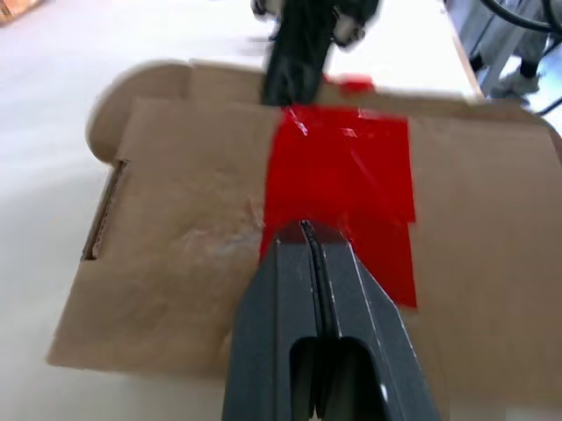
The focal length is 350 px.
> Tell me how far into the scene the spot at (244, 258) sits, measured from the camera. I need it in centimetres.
Approx. 9.9 cm
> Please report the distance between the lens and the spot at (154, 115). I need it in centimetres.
Approx. 12.5 cm
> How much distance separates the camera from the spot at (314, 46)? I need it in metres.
Approx. 0.172 m
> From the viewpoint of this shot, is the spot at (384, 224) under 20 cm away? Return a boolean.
True
